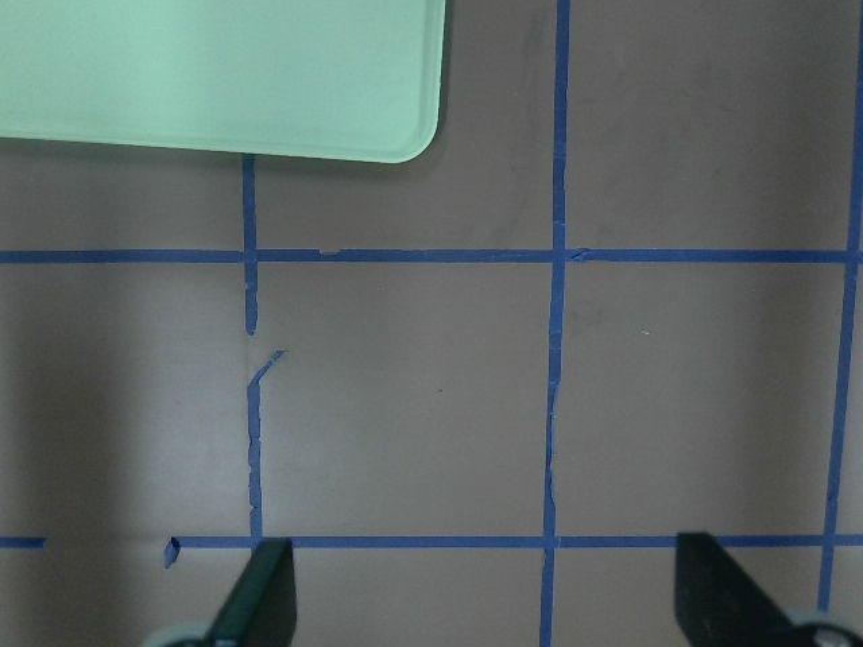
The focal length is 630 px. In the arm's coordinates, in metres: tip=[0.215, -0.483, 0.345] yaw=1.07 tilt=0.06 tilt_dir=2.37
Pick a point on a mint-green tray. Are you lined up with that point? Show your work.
Mint-green tray: pixel (279, 77)
Where the gripper would land: (446, 379)
Offset right in the image ≈ -0.120 m
Offset up in the image ≈ 0.230 m
Image right, in the arm's axes = (cos(yaw), sin(yaw)) = (cos(1.07), sin(1.07)) = (0.480, 0.877)
Image up, in the arm's axes = (-sin(yaw), cos(yaw)) = (-0.877, 0.480)
Move = offset right · image right + offset up · image up = -0.120 · (0.480, 0.877) + 0.230 · (-0.877, 0.480) = (-0.259, 0.005) m
Goal = tip + move = (0.215, -0.483) + (-0.259, 0.005) = (-0.044, -0.478) m
Length of the move = √((-0.259)² + 0.005²) = 0.259 m
Lined up (within 0.02 m)? 0.259 ≥ 0.02, so no
